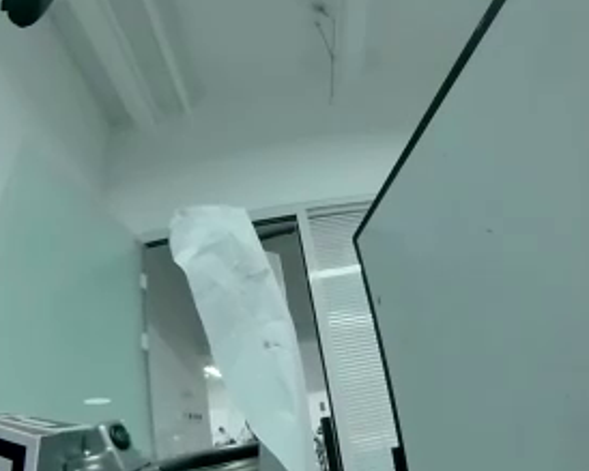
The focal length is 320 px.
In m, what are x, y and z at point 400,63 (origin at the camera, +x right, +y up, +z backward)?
(0.755, 1.302, -2.399)

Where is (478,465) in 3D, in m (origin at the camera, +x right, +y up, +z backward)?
(0.289, -0.327, -0.366)

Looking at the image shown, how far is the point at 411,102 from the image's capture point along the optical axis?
2198 mm

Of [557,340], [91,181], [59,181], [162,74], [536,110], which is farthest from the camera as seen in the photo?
[162,74]

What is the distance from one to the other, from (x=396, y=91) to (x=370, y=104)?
251 mm

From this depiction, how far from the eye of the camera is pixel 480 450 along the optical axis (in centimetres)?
36.9

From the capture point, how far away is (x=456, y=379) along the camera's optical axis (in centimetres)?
45.1

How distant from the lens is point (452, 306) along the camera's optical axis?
486 millimetres

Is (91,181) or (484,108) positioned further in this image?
(91,181)

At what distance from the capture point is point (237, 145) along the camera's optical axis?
2.018 meters

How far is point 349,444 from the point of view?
115.1cm

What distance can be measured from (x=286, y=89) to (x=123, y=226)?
1.392 metres

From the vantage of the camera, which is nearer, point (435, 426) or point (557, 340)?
point (557, 340)

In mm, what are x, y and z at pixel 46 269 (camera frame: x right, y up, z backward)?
(-864, -62, -996)

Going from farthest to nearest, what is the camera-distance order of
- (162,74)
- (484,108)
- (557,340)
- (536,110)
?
(162,74), (484,108), (536,110), (557,340)

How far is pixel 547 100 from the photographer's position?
0.332 meters

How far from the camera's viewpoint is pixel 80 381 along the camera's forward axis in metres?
0.952

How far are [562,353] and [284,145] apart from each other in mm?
1860

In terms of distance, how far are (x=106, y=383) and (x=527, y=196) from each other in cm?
137.9

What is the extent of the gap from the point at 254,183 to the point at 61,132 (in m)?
1.077

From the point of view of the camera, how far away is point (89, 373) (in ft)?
3.310

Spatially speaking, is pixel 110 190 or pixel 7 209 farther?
pixel 110 190

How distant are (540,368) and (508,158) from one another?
0.265m
